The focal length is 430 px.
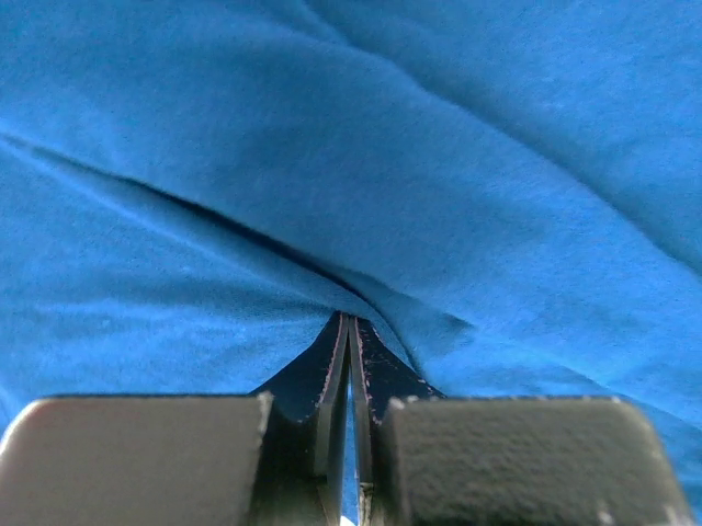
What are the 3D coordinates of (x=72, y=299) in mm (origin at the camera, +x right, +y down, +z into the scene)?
(-92, 10, 144)

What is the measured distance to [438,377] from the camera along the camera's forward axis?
0.151m

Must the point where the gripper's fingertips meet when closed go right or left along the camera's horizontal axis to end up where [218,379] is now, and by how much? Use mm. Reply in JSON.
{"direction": "left", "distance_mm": 44}

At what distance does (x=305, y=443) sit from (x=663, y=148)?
5.03 inches

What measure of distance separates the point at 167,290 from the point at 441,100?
10.1 cm

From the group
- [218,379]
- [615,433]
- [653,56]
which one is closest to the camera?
[615,433]

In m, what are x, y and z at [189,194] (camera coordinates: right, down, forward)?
(-0.046, -0.021, 0.124)

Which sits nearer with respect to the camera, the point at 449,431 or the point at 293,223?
the point at 449,431

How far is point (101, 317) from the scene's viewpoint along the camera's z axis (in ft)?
0.477

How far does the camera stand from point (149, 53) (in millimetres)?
113

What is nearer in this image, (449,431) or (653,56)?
(449,431)

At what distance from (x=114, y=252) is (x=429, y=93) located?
4.23 inches

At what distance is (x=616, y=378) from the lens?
0.462ft

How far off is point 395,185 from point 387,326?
47 mm

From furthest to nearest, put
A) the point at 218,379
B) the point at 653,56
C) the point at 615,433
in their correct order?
the point at 218,379 → the point at 653,56 → the point at 615,433

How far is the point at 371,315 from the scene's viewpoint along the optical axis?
13.9 cm

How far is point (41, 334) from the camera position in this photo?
0.489 ft

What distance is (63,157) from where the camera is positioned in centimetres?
12.6

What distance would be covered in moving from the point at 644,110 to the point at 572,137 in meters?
0.019

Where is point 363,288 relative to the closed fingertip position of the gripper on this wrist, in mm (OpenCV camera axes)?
(6, -11, -10)

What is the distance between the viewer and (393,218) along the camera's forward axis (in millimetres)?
126

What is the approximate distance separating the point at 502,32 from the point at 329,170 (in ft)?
0.187

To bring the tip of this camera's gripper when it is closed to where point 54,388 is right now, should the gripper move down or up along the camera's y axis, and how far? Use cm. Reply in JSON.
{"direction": "down", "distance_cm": 2.6}

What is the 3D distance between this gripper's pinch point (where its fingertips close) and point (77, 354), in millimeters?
95

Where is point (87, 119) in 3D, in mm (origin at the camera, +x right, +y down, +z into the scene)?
(-72, -41, 119)

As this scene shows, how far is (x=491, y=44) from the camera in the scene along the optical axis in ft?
0.366

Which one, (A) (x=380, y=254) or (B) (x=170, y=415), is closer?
(B) (x=170, y=415)
